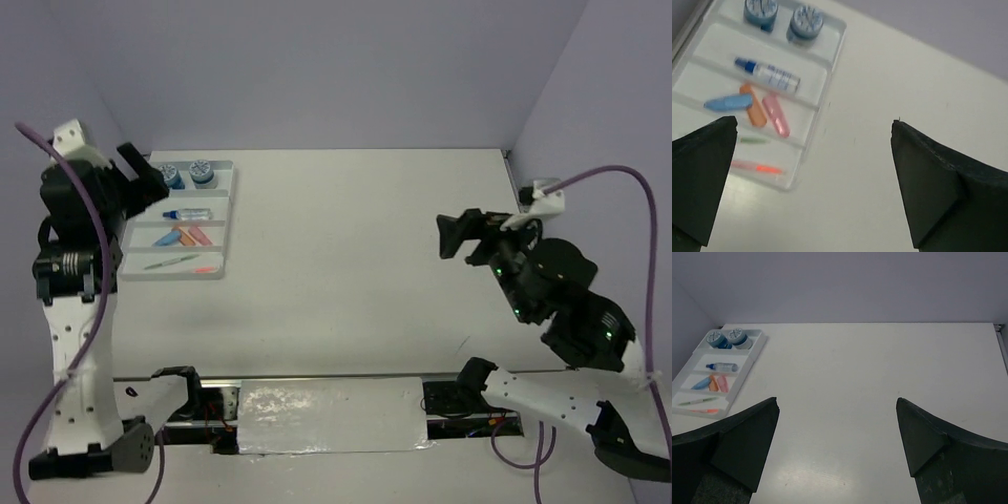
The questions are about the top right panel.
Input: Test item: indicate whether the round blue-and-white tape roll @ 761,5 is located left or right of the gripper.
Output: Left
Input: Looking at the image, is the thin orange-red stick @ 758,168 situated on the gripper's left or right?
Output: Left
Input: Estimate the straight-line distance from the gripper tips to the thin green pen @ 752,139.
Output: Approximately 38.7 cm
Input: How far forward must the end effector still travel before its fingertips draw even with the thin orange-red stick @ 758,168?
Output: Approximately 13.0 cm
